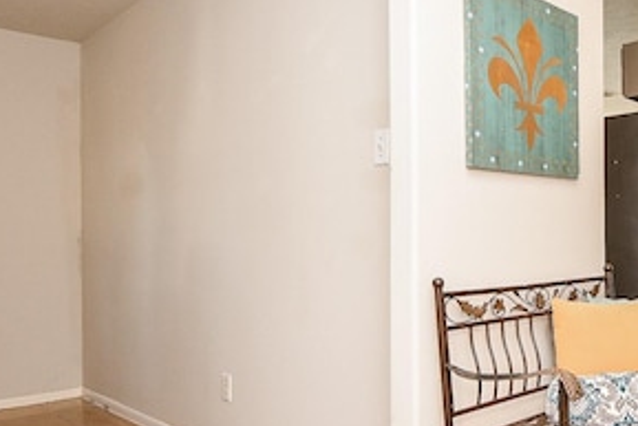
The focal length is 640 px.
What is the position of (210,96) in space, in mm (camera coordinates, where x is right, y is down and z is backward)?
(-477, -554, -3261)

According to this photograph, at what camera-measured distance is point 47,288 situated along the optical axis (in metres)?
4.81

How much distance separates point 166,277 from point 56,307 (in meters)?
1.54

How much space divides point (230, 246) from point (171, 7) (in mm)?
1438

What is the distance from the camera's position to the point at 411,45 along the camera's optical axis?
5.96ft

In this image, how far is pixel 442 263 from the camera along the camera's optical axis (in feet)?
6.06

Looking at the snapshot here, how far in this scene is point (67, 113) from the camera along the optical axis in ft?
16.1

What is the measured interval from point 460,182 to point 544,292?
1.84 ft

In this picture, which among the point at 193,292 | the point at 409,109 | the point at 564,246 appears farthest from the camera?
the point at 193,292

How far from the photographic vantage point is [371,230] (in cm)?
223

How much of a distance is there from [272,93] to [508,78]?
110cm

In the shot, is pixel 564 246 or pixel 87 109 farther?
pixel 87 109

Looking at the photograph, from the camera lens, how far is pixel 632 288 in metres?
2.89

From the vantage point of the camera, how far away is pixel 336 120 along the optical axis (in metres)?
2.41

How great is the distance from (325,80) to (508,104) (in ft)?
2.46

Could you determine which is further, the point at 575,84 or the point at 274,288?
the point at 274,288

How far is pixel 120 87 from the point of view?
4280 mm

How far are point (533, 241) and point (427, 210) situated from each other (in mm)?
542

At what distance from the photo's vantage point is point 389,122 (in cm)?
206

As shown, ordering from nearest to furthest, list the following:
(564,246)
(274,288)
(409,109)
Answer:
(409,109) < (564,246) < (274,288)

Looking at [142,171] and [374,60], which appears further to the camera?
[142,171]

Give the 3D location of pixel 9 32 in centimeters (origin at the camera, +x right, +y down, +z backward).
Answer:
(-192, -116, -475)

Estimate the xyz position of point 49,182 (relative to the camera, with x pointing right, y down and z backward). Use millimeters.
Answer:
(-1743, -197, -4857)
